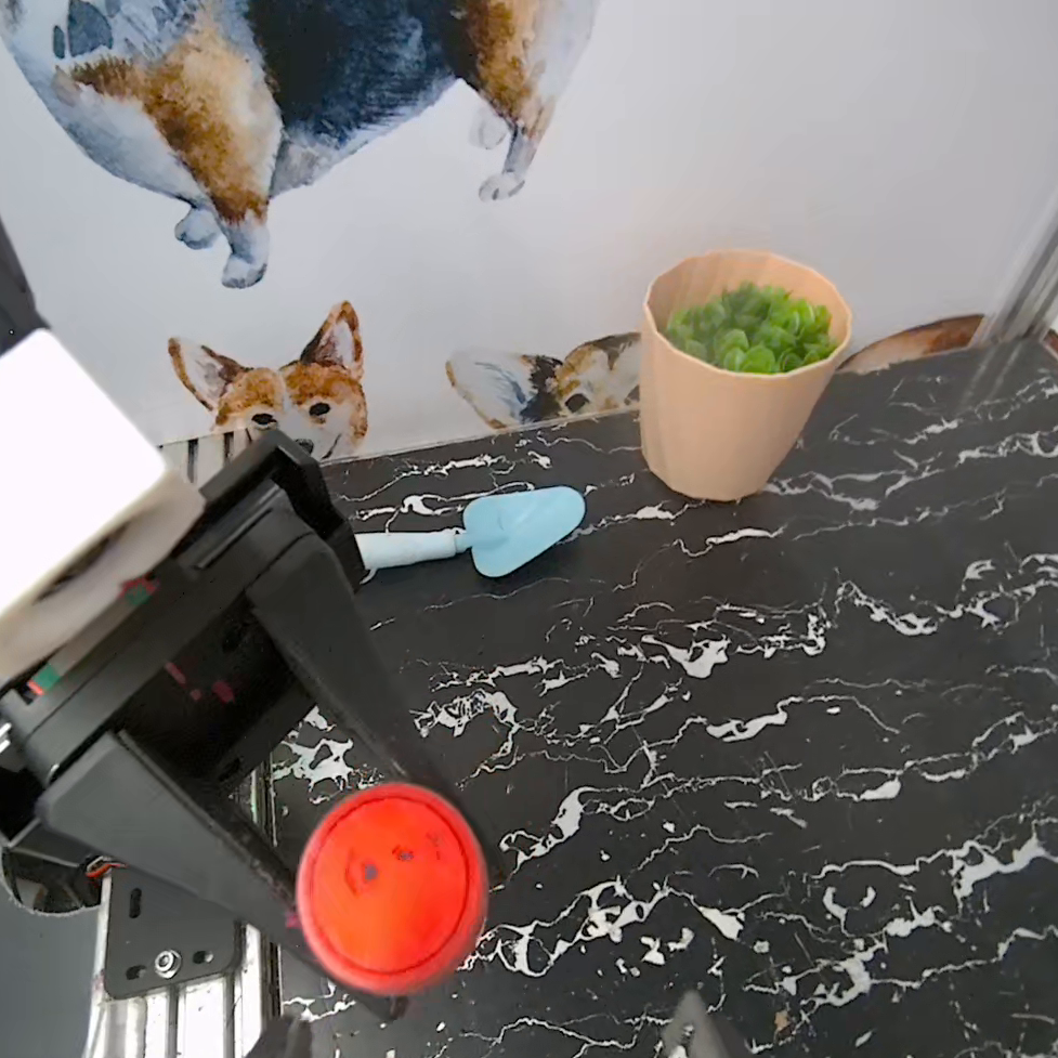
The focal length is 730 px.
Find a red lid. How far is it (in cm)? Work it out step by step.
Location: (393, 862)
Edges: (297, 889), (485, 889)
Apparent size = 485 − 297 = 188 px
Real size ≈ 3.3 cm
Depth = focal length × real size / apparent size = 730 × 3.3 / 188 = 12.8 cm
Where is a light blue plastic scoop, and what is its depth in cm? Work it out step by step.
Location: (517, 524)
Edges: (390, 567), (584, 508)
Apparent size = √((584 − 390)² + (567 − 508)²) = 203 px
Real size ≈ 14.7 cm
Depth = focal length × real size / apparent size = 730 × 14.7 / 203 = 52.9 cm
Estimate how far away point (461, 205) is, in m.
0.513
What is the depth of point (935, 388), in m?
0.612
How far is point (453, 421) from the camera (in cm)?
65.3
